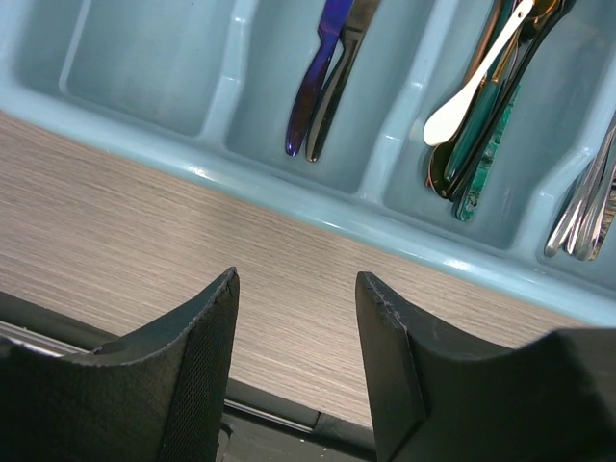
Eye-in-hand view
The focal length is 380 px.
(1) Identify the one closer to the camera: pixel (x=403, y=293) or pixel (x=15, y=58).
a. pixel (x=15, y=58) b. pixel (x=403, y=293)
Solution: a
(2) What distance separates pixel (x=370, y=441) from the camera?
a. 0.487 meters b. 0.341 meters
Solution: b
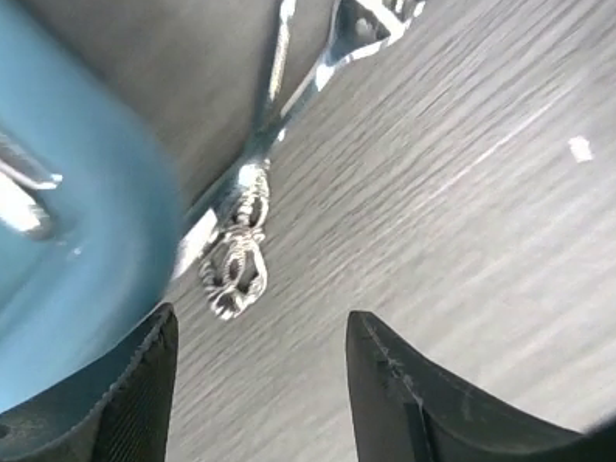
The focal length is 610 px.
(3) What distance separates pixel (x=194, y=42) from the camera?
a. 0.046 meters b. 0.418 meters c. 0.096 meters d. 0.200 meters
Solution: d
